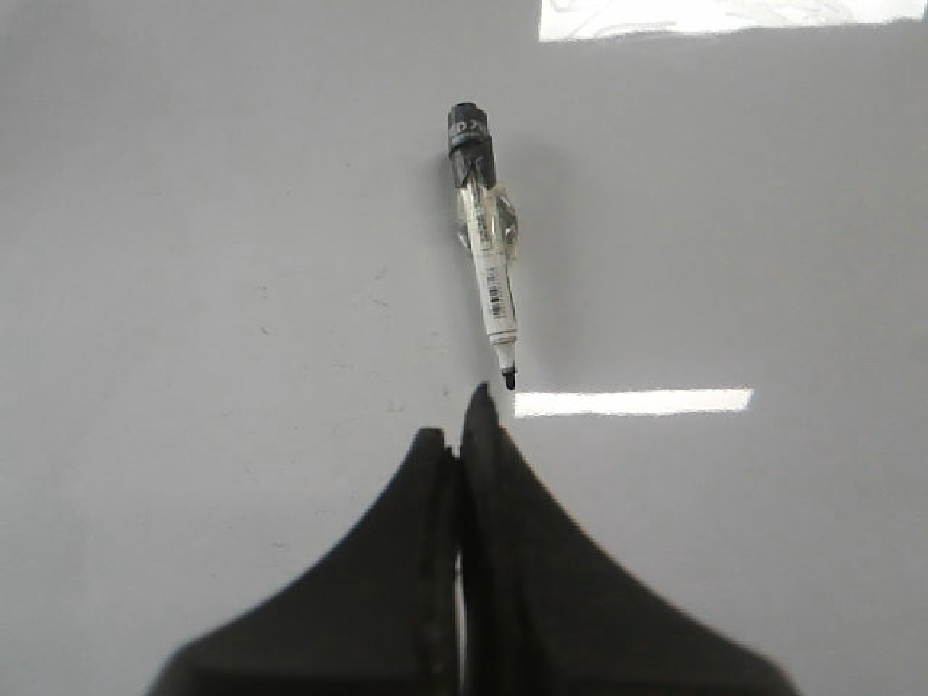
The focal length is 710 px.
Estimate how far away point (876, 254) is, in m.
0.347
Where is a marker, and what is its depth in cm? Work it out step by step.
Location: (487, 231)
Edges: (473, 105), (505, 381)
Apparent size = √((505 − 473)² + (381 − 105)²) = 278 px
True size ≈ 13.0 cm
Distance from the camera = focal length × true size / apparent size = 710 × 13.0 / 278 = 33.2 cm
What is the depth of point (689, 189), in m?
0.353
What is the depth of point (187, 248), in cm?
35.1
